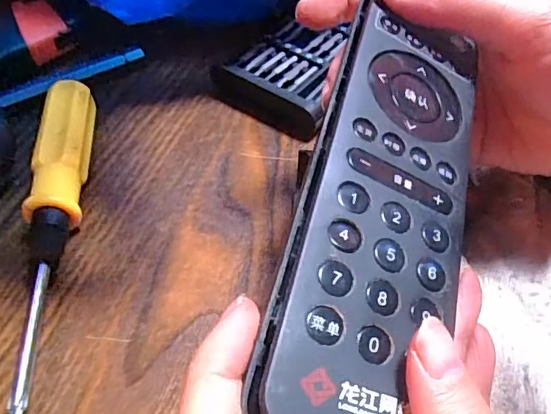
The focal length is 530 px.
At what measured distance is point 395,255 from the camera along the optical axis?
13.1cm

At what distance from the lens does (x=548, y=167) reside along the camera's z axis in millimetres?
199

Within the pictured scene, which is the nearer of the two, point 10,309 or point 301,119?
point 10,309

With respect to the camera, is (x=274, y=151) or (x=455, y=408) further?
(x=274, y=151)

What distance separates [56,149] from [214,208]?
6.7cm

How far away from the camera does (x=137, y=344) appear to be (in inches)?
8.06

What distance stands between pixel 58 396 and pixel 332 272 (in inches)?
4.80

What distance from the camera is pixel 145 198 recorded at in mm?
251

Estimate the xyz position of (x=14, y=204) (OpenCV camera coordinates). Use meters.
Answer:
(-0.106, 0.000, 0.245)

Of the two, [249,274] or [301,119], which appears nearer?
[249,274]

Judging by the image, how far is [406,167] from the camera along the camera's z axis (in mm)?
147

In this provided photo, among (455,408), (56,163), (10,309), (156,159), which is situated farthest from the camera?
(156,159)

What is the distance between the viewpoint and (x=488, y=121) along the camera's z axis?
0.670 ft

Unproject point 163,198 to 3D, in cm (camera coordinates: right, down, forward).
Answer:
(-4.8, -0.3, 25.1)

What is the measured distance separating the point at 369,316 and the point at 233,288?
10.7cm

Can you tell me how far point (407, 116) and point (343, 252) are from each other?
57 millimetres

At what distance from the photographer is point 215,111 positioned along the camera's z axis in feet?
0.946

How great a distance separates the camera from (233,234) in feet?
0.777

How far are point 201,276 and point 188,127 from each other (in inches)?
3.50

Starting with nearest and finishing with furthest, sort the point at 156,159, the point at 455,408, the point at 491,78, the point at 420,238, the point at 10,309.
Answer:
the point at 455,408 < the point at 420,238 < the point at 491,78 < the point at 10,309 < the point at 156,159

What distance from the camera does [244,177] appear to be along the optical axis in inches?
10.18

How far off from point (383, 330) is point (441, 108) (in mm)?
82

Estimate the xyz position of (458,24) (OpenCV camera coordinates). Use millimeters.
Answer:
(61, -60, 173)
